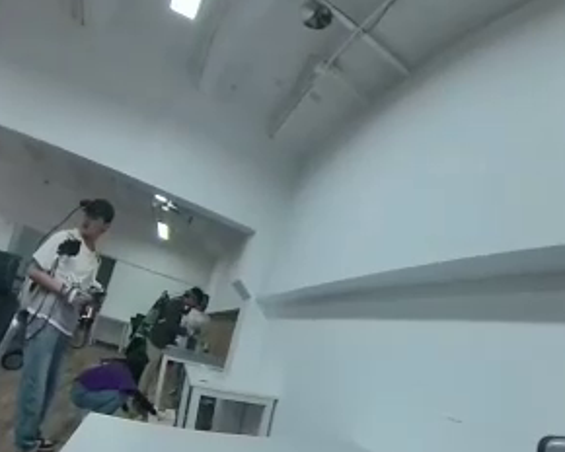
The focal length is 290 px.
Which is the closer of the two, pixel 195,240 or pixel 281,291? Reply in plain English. The closer one is pixel 281,291.
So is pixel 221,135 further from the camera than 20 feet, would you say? No
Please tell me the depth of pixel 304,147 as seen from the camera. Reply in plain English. I'd estimate 11 feet.
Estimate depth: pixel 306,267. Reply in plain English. 6 feet or so.
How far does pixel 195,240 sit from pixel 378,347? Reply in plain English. 21 feet or so.
